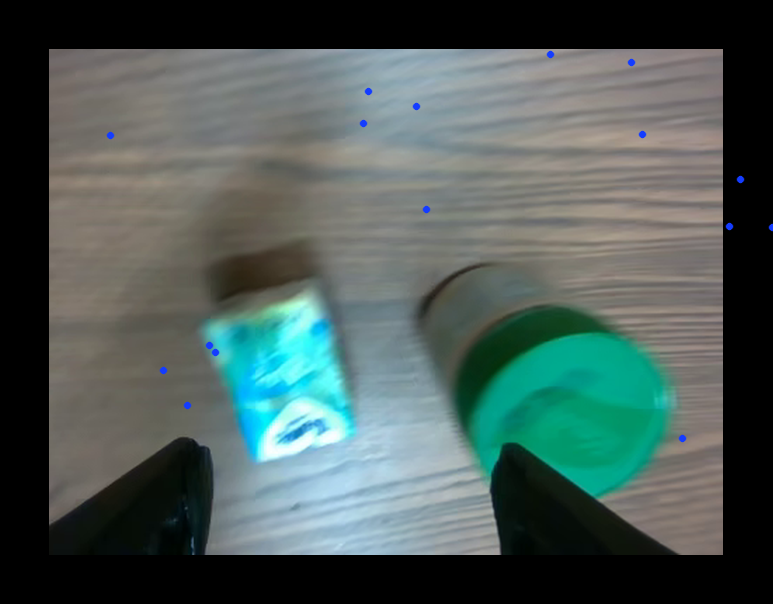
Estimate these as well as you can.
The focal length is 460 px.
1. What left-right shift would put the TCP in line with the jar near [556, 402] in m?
Right 0.067 metres
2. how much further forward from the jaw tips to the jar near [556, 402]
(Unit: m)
0.044 metres
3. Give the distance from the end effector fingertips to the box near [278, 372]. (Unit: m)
0.102 metres
